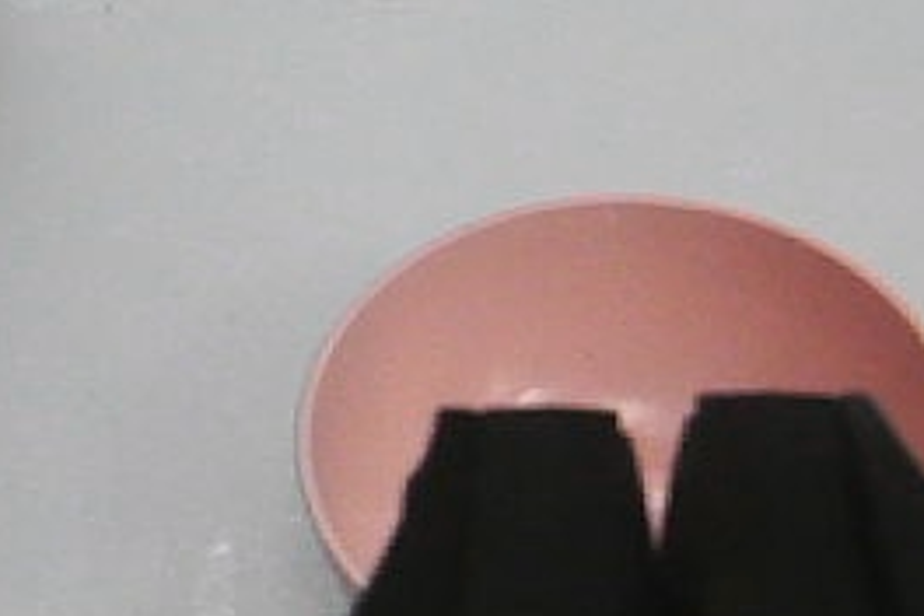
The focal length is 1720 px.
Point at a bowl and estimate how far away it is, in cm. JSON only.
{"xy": [614, 302], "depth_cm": 40.5}
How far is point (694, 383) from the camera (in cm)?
40.4
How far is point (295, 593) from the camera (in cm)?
38.1
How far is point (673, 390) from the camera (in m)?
0.41
